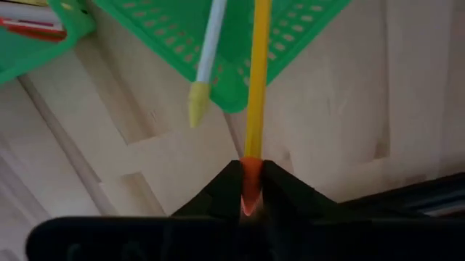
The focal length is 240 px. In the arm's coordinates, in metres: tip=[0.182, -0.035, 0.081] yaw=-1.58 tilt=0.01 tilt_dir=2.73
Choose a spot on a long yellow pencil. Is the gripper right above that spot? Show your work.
Long yellow pencil: at (251, 160)
Going straight down, the gripper lands at: (247, 114)
Error right in the picture ≈ -0.003 m
Error up in the picture ≈ 0.012 m (measured in the arm's xy plane; from this camera angle, the point appears below the landing spot)
Picture right, in the arm's axes = (cos(yaw), sin(yaw)) = (cos(-1.58), sin(-1.58)) = (-0.009, -1.000)
Picture up, in the arm's axes = (-sin(yaw), cos(yaw)) = (1.000, -0.009)
Move = error right * picture right + error up * picture up = -0.003 * (-0.009, -1.000) + 0.012 * (1.000, -0.009) = (0.012, 0.003) m
New position = tip + move = (0.182, -0.035) + (0.012, 0.003) = (0.194, -0.032) m
Distance to move = sqrt(0.012^2 + 0.003^2) = 0.012 m
Lined up (within 0.02 m)? 0.012 < 0.02, so yes
